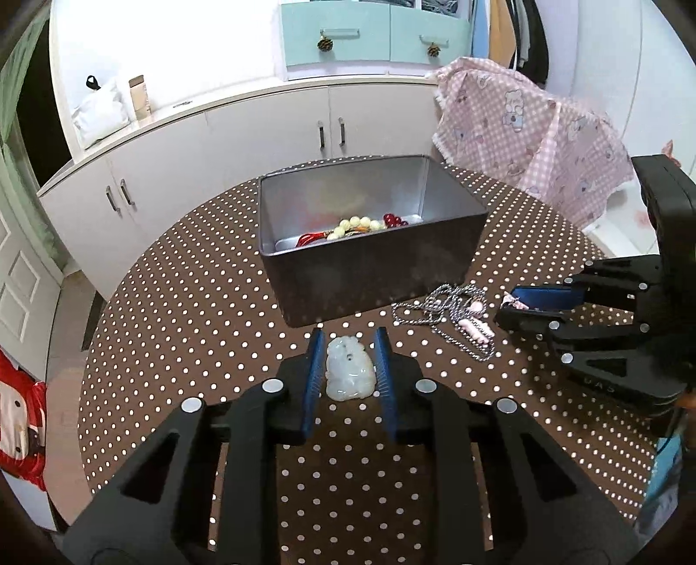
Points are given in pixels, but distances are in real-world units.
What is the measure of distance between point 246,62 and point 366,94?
1.917 ft

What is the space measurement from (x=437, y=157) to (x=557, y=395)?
1.018 m

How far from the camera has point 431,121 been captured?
0.853 metres

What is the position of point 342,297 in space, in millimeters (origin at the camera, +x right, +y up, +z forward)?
(-4, -18, 166)

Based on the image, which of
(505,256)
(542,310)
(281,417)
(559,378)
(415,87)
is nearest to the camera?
(281,417)

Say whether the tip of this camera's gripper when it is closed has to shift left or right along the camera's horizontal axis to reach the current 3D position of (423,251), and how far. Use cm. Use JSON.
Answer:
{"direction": "right", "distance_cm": 4.4}

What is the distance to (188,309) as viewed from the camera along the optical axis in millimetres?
185

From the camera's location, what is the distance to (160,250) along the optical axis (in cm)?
23.5

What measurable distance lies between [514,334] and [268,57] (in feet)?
4.091

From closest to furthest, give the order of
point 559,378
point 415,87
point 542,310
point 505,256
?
1. point 559,378
2. point 542,310
3. point 505,256
4. point 415,87

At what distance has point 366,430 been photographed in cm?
12.9

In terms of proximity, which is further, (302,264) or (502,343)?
(502,343)

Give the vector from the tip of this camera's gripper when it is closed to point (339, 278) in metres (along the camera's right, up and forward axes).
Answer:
(-0.005, 0.029, 0.022)

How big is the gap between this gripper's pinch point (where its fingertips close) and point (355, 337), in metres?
0.041

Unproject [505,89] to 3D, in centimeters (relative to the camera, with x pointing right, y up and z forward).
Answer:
(46.7, 53.7, 57.3)

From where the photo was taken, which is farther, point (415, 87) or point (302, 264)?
point (415, 87)

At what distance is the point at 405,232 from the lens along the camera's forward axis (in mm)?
141

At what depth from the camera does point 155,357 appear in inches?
6.08

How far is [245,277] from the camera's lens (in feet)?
0.683

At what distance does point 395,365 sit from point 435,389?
19mm

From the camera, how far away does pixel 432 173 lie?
8.26 inches

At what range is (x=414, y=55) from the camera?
0.732 m

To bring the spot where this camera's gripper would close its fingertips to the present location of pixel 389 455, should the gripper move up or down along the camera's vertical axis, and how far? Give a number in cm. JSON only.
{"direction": "down", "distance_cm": 6.5}

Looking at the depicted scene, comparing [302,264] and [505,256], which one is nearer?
[302,264]

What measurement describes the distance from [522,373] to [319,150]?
0.835 meters

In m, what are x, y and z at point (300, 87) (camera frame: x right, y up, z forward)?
(-0.144, 0.530, 0.653)

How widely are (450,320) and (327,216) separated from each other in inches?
5.16
